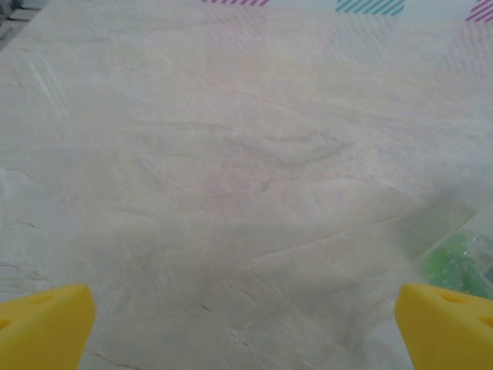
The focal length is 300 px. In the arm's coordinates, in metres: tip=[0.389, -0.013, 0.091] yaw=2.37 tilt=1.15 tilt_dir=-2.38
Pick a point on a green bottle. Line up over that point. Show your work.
Green bottle: at (456, 262)
Going straight down, the gripper lands at: (234, 350)
Offset right in the picture ~ 0.134 m
Offset up in the picture ~ 0.047 m
Picture right, in the arm's axes = (cos(yaw), sin(yaw)) = (cos(2.37), sin(2.37)) = (-0.717, 0.697)
Picture up, in the arm's axes = (-sin(yaw), cos(yaw)) = (-0.697, -0.717)
Move = offset right * picture right + offset up * picture up = 0.134 * (-0.717, 0.697) + 0.047 * (-0.697, -0.717) = (-0.129, 0.060) m
Goal = tip + move = (0.389, -0.013) + (-0.129, 0.060) = (0.260, 0.047) m
Length of the move = sqrt((-0.129)**2 + 0.060**2) = 0.142 m
Already lined up (within 0.02 m)? 0.142 >= 0.02, so no
